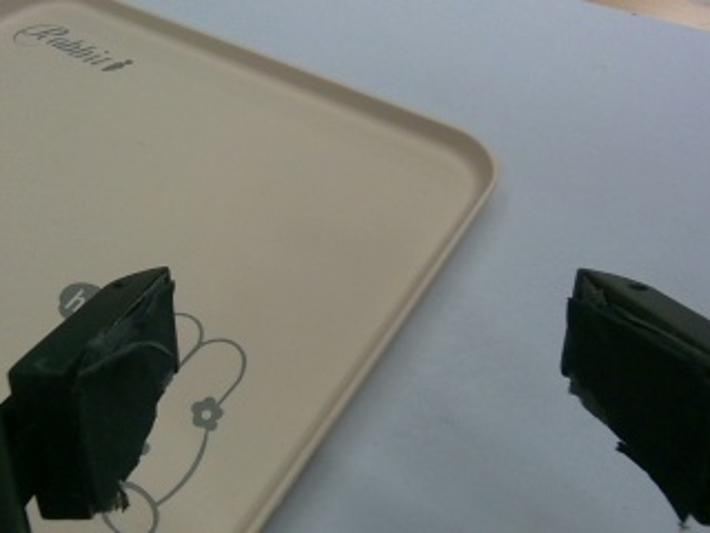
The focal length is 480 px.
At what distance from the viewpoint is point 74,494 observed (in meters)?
0.064

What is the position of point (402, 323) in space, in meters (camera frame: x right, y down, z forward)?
(0.019, 0.023, 0.196)

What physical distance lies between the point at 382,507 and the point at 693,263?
0.585 ft

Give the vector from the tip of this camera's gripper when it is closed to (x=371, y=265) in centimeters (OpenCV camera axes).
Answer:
(0.5, -0.7, 10.3)

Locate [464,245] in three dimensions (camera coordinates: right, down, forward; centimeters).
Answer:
(5.1, -1.0, 22.7)

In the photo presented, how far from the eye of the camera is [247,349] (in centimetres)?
18.8

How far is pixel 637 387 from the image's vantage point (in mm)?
79

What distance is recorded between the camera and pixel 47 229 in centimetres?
22.1

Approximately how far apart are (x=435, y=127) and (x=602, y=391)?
0.201 m

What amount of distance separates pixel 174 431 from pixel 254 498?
0.037 m

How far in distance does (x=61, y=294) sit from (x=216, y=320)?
71 mm

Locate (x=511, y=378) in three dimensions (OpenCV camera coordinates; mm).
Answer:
(60, 43, 189)

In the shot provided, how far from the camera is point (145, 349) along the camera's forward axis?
0.256 feet

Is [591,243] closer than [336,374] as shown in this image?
No

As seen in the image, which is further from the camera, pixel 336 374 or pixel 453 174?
pixel 453 174

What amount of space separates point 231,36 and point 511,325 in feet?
0.902

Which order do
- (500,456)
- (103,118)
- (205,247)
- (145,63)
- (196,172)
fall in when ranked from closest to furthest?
(500,456)
(205,247)
(196,172)
(103,118)
(145,63)

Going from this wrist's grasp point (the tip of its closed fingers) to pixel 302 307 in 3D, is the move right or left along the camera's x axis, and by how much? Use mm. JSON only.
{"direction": "left", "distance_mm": 24}

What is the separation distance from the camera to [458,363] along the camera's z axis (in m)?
0.191

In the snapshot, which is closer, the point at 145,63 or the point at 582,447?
the point at 582,447

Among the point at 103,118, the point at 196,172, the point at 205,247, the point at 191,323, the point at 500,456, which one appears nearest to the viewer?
the point at 500,456

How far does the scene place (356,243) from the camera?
0.223 meters

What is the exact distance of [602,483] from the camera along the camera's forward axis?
0.167 metres

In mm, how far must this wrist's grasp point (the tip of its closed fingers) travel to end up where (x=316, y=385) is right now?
80

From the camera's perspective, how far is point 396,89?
300mm

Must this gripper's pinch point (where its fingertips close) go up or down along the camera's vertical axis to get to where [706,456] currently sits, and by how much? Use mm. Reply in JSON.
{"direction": "down", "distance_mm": 19}

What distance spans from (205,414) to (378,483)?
0.216 ft
